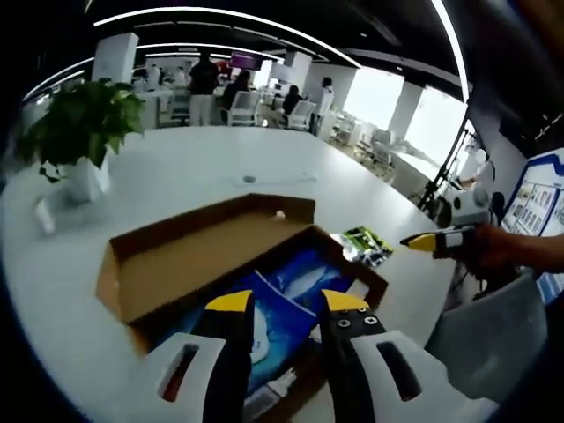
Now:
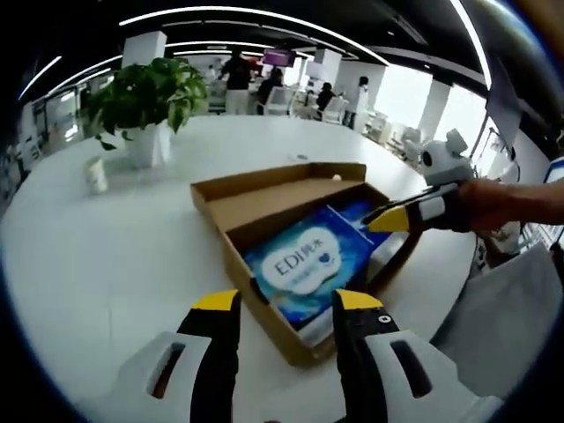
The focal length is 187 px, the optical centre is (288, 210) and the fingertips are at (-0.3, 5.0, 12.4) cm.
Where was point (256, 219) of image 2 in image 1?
[169, 302]
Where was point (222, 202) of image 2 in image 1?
[140, 260]
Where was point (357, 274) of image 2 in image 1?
[292, 355]
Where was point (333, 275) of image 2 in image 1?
[262, 359]
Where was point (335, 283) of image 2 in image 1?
[266, 366]
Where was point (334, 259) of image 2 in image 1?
[260, 342]
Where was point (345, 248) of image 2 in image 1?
[275, 326]
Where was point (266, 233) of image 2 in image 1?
[180, 312]
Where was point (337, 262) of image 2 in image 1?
[264, 344]
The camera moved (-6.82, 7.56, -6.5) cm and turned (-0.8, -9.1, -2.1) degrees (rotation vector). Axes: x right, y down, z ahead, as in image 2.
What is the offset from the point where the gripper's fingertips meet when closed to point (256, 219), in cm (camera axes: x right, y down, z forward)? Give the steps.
Match in image 1: (169, 302)
Lens distortion: too large to triangulate
Estimated depth ≈ 21.3 cm
Right of the camera = (x − centre x) × depth ÷ focal length = (256 − 288) × 21.3 ÷ 187 = -3.6 cm
Down from the camera = (y − centre y) × depth ÷ focal length = (219 − 210) × 21.3 ÷ 187 = 1.0 cm
Offset = (right, down, depth) − fingertips = (-3.6, 1.0, 21.3) − (-0.3, 5.0, 12.4) = (-3.3, -4.0, 8.9) cm
Is that point where the fingertips would close? no
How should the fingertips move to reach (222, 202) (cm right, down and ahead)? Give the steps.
Match in image 1: (140, 260)
Lens distortion: too large to triangulate
Estimated depth ≈ 30.6 cm
Right of the camera ≈ -11.3 cm
Down from the camera ≈ -1.4 cm
Offset = (right, down, depth) − fingertips = (-11.3, -1.4, 30.6) − (-0.3, 5.0, 12.4) = (-11.0, -6.4, 18.2) cm
Is that point where the fingertips would close? no
